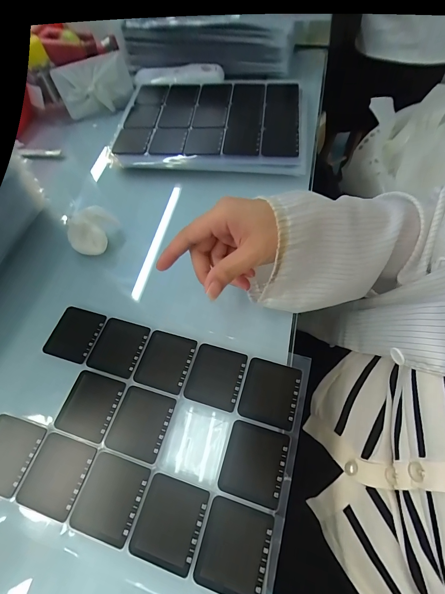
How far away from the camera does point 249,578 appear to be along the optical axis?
21.5 cm

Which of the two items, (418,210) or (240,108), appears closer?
(418,210)

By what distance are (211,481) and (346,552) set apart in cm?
17.8

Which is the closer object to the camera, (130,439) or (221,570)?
(221,570)

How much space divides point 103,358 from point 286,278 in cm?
19.8

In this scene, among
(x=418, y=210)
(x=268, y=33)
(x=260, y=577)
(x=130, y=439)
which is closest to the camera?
(x=260, y=577)

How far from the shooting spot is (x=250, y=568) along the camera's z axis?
21.8cm

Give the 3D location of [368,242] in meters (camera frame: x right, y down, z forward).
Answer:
(0.141, -0.052, 0.286)

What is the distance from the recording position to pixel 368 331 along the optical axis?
0.36m

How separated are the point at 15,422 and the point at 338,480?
12.58 inches

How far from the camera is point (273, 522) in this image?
22.9 cm

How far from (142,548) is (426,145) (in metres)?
0.97

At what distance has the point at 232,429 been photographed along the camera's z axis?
26.3cm

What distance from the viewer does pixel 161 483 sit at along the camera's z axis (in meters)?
0.25

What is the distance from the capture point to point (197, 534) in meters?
0.23

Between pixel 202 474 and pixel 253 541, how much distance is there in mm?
59

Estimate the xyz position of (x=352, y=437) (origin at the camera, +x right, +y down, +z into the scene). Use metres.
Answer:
(0.136, 0.147, 0.310)

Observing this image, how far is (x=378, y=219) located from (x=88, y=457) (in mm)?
351

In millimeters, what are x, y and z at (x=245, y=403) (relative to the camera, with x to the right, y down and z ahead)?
(21, 97, 272)

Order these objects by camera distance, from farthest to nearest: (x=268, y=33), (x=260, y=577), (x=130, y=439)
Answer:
(x=268, y=33) > (x=130, y=439) > (x=260, y=577)

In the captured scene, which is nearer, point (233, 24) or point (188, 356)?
point (188, 356)

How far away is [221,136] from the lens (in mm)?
429

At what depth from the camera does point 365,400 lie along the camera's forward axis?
1.051ft
